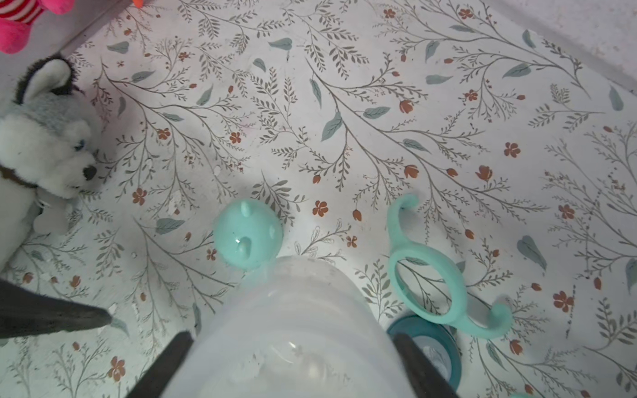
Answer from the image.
Is the plush husky near <1, 158> out past 40 centimetres from the camera?

No

Check which of the point at <545, 354> and the point at <550, 109> is farther from the camera.

The point at <550, 109>

distance from camera to the point at <268, 211>? A rough figure will do.

29 centimetres

Is it more than 60 centimetres from the camera to the point at <377, 22>?

No

What distance is the point at <384, 274> from the camera at? A rough figure will do.

31 centimetres

What's the distance from my viewpoint to the point at <486, 315>? A rough figure will do.

31 centimetres

